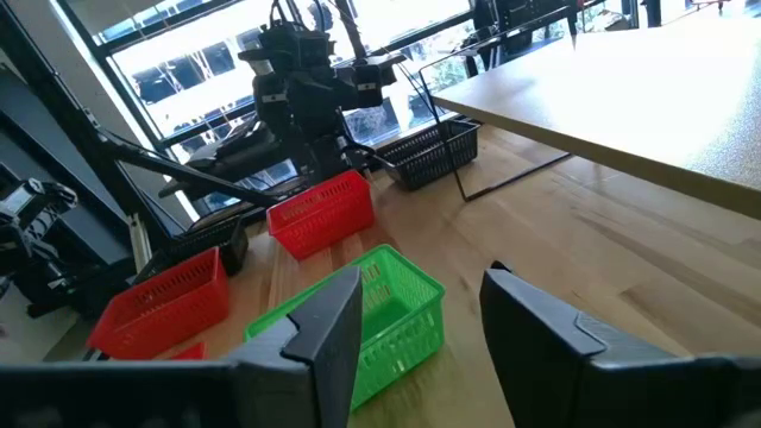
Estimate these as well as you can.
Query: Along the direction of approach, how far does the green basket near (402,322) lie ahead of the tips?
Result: 14.2 cm
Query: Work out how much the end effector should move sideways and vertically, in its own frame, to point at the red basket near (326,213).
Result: 9.5 cm left and 13.0 cm down
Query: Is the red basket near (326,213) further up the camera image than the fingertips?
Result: yes
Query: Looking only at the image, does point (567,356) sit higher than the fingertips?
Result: no
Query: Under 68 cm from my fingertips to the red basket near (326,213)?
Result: yes
